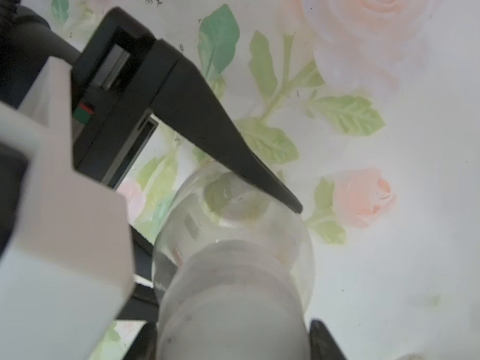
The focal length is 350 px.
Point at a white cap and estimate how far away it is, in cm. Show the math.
Position in the image: (232, 333)
Edge pixels: (158, 337), (307, 337)
Size in the image = 307 − 158 = 149 px
Real size ≈ 3.6 cm
Depth = focal length × real size ÷ size in the image = 350 × 3.6 ÷ 149 = 8.5 cm
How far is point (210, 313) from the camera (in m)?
0.084
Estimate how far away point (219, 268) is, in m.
0.092
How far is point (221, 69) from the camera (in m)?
0.268
